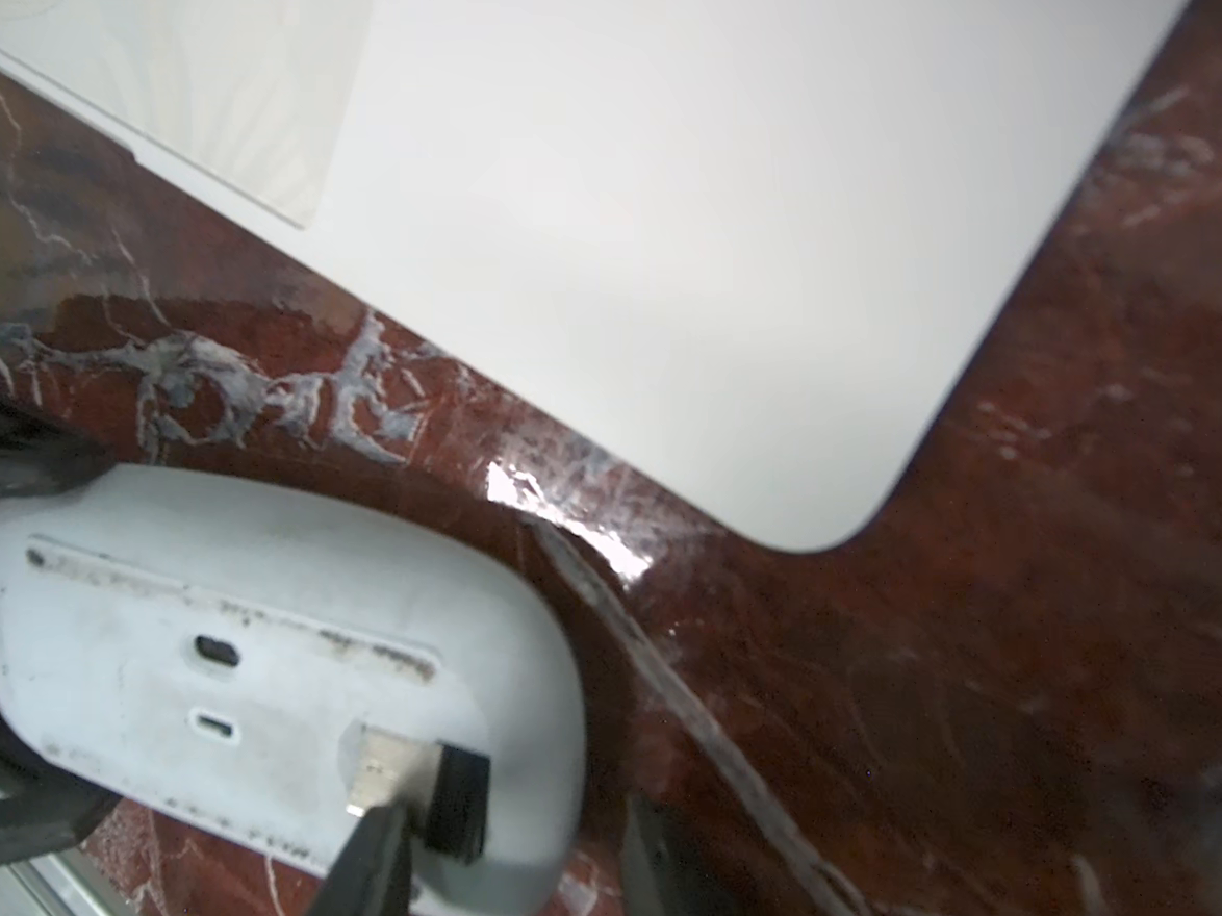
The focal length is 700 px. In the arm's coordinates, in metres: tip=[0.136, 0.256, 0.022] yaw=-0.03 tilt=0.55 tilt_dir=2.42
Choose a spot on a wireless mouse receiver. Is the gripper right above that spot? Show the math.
Wireless mouse receiver: at (419, 782)
Going straight down, the gripper lands at: (520, 840)
Offset right in the picture ≈ -0.012 m
Offset up in the picture ≈ 0.009 m
Picture right, in the arm's axes = (cos(yaw), sin(yaw)) = (cos(-0.03), sin(-0.03)) = (1.000, -0.030)
Picture up, in the arm's axes = (-sin(yaw), cos(yaw)) = (0.030, 1.000)
Move = offset right × picture right + offset up × picture up = -0.012 × (1.000, -0.030) + 0.009 × (0.030, 1.000) = (-0.012, 0.009) m
Goal = tip + move = (0.136, 0.256) + (-0.012, 0.009) = (0.124, 0.265) m
Length of the move = √((-0.012)² + 0.009²) = 0.015 m
Lined up (within 0.02 m)? 0.015 < 0.02, so yes
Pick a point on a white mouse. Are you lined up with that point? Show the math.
White mouse: at (237, 679)
Going straight down, the gripper lands at: (520, 840)
Offset right in the picture ≈ -0.041 m
Offset up in the picture ≈ 0.018 m
Picture right, in the arm's axes = (cos(yaw), sin(yaw)) = (cos(-0.03), sin(-0.03)) = (1.000, -0.030)
Picture up, in the arm's axes = (-sin(yaw), cos(yaw)) = (0.030, 1.000)
Move = offset right × picture right + offset up × picture up = -0.041 × (1.000, -0.030) + 0.018 × (0.030, 1.000) = (-0.040, 0.019) m
Goal = tip + move = (0.136, 0.256) + (-0.040, 0.019) = (0.096, 0.275) m
Length of the move = √((-0.040)² + 0.019²) = 0.044 m
Lined up (within 0.02 m)? 0.044 ≥ 0.02, so no
